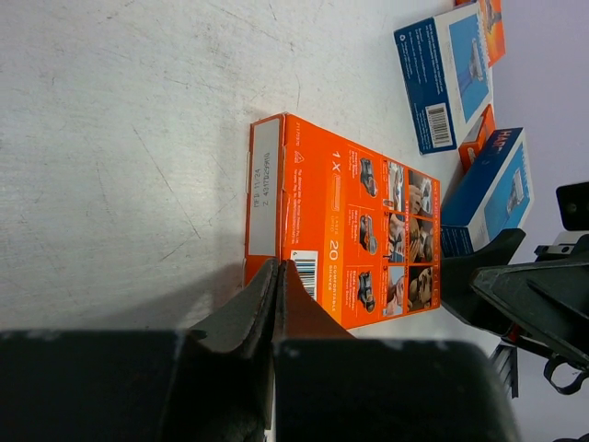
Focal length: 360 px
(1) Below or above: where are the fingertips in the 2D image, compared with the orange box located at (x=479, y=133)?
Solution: In the 2D image, the fingertips are below the orange box located at (x=479, y=133).
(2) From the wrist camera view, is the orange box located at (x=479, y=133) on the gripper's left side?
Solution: No
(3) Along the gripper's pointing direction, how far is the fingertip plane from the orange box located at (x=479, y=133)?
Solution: The approach depth from the fingertips to the orange box located at (x=479, y=133) is about 29.0 centimetres.
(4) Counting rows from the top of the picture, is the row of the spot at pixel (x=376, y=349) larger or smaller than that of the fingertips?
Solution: The row number is larger for the spot at pixel (x=376, y=349).
